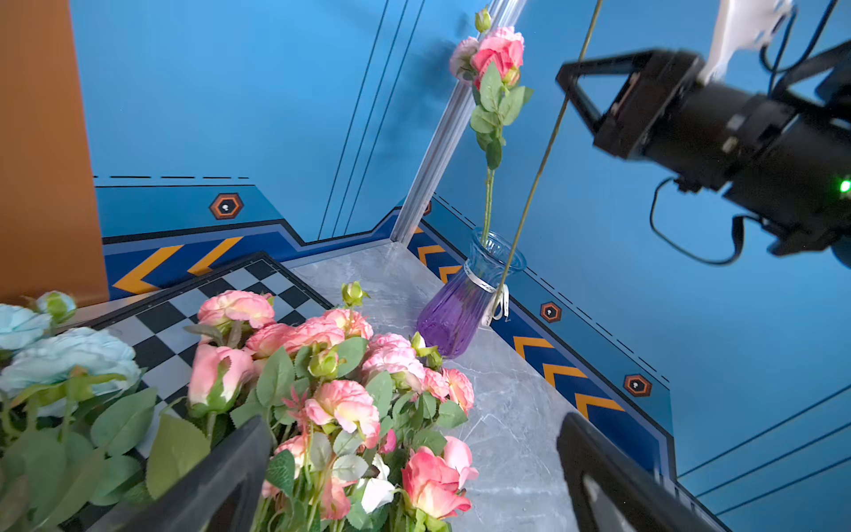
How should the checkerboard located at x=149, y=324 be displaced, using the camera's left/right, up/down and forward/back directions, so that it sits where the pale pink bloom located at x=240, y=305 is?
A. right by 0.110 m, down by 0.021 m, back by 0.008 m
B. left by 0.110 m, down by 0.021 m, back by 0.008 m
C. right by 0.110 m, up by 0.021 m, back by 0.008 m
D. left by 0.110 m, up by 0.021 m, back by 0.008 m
C
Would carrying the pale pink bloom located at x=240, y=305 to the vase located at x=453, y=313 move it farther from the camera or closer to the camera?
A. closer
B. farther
B
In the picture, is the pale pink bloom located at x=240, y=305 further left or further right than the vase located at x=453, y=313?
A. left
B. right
A
